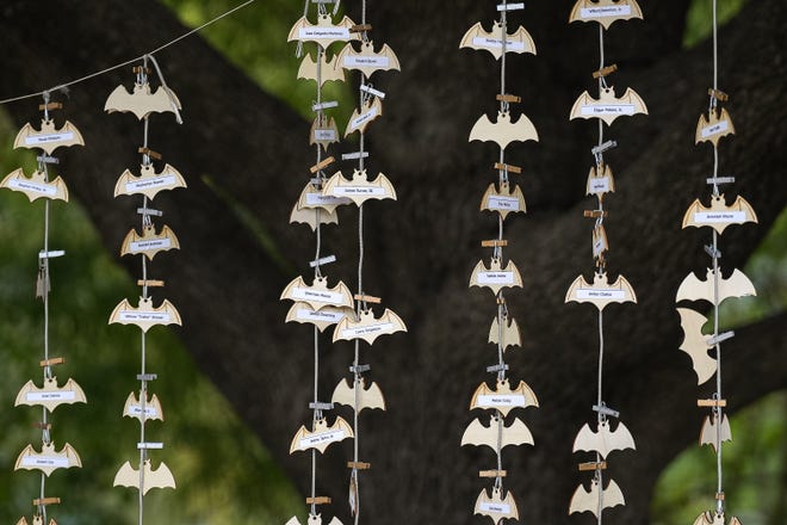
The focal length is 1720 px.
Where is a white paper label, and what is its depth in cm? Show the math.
Pixel: (608, 109)
Edges: (582, 110), (633, 109)
Span in pixels = √((633 - 582)² + (110 - 109)²) = 51 px
True span ≈ 6.7 cm
Depth = focal length · true span / span in pixels = 1720 · 6.7 / 51 = 226.0 cm
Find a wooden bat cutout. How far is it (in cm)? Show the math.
Pixel: (608, 105)
Edges: (571, 109), (644, 103)
Span in pixels = √((644 - 571)² + (109 - 103)²) = 73 px
True span ≈ 9.6 cm
Depth = focal length · true span / span in pixels = 1720 · 9.6 / 73 = 226.2 cm
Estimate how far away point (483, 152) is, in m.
2.88
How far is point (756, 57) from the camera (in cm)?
258.9
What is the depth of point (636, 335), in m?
2.80
